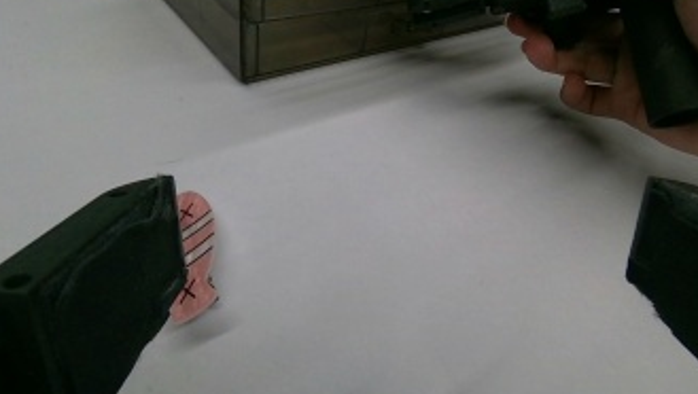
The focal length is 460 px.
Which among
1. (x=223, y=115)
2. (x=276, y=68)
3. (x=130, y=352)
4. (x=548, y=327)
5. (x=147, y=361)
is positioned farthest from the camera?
(x=276, y=68)

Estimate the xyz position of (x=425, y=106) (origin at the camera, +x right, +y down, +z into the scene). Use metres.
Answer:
(0.043, -0.051, 0.256)

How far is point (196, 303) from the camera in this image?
14.4 centimetres

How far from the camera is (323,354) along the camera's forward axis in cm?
14.6

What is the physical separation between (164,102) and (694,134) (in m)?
0.249

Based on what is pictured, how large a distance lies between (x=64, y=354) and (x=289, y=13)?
0.666 ft

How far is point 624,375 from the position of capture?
0.157 meters

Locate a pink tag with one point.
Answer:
(189, 270)

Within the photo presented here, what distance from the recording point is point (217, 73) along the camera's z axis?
0.247 metres

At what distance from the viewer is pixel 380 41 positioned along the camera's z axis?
284 mm

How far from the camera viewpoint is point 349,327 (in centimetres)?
15.4

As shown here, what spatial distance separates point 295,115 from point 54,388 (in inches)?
7.19

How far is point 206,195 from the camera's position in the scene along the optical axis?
18.4 centimetres

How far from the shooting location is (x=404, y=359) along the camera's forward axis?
149 millimetres

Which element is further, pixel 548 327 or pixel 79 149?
pixel 79 149

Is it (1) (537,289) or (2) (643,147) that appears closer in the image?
(1) (537,289)

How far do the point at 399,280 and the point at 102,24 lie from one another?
0.730 ft

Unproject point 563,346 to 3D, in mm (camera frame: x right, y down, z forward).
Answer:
(77, 54, 162)
